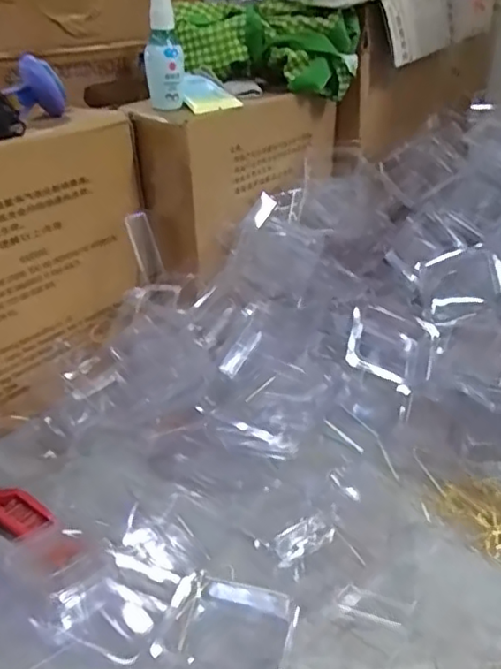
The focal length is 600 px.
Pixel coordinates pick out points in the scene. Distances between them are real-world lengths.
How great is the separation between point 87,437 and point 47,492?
0.06m

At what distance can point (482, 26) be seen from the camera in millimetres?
887

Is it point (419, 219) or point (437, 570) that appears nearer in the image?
point (437, 570)

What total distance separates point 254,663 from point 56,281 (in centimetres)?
39.8

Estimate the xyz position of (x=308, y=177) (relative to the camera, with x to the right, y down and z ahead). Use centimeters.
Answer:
(7.3, -19.6, 75.1)

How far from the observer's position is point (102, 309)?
669 millimetres

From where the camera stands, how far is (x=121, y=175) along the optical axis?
0.63 meters

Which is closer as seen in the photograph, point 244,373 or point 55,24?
point 244,373

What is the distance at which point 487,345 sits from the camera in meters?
0.65

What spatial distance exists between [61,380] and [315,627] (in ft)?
1.19

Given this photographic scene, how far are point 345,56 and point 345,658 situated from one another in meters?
0.62

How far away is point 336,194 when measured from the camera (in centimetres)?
72.8

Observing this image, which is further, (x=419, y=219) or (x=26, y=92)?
(x=419, y=219)

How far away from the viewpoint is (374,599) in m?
0.44

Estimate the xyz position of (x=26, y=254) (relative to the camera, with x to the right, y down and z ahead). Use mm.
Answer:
(-214, -76, 572)

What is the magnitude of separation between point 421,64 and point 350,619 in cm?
71.0

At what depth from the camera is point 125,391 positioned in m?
0.59

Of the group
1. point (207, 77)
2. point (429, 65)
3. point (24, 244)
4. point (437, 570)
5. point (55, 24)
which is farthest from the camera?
point (429, 65)

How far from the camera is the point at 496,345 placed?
65.0 cm

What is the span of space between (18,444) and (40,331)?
11.3 centimetres

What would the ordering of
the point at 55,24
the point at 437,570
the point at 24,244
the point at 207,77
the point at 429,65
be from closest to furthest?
the point at 437,570, the point at 24,244, the point at 207,77, the point at 55,24, the point at 429,65

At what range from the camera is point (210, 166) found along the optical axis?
0.64 m

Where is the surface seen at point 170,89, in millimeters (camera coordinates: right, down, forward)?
(-82, -254, 623)
